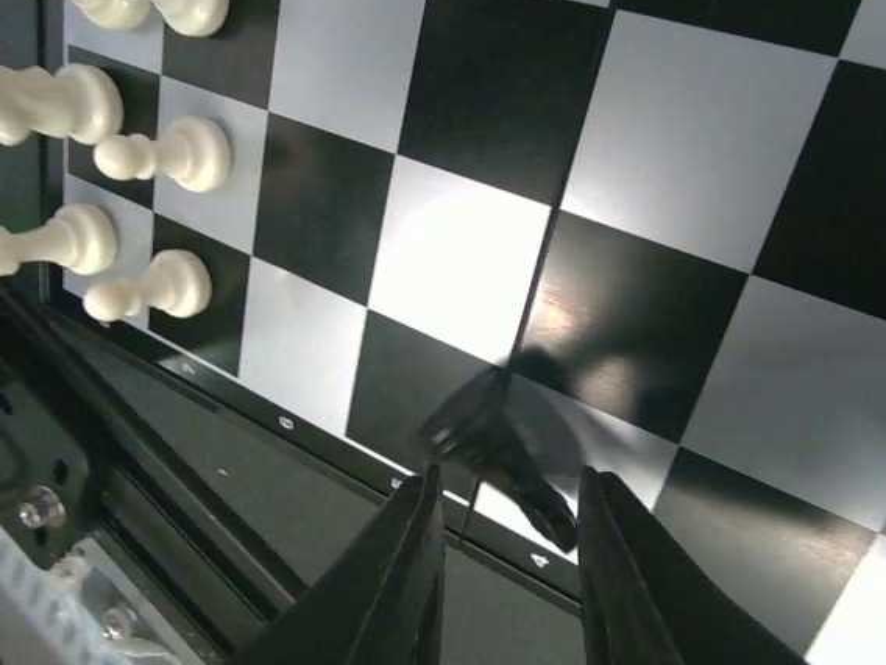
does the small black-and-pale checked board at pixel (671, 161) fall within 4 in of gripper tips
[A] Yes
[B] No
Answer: A
